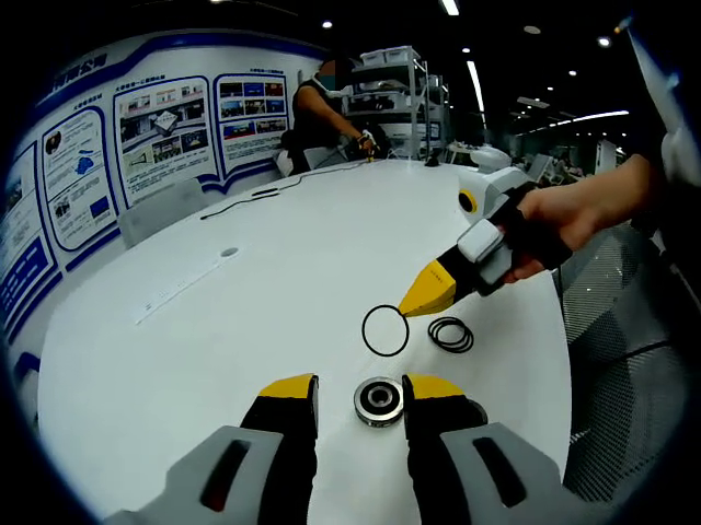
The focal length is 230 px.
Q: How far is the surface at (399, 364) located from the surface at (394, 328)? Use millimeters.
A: 49 mm
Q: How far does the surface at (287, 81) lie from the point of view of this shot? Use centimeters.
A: 196.8 cm
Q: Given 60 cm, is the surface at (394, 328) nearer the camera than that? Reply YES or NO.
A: YES
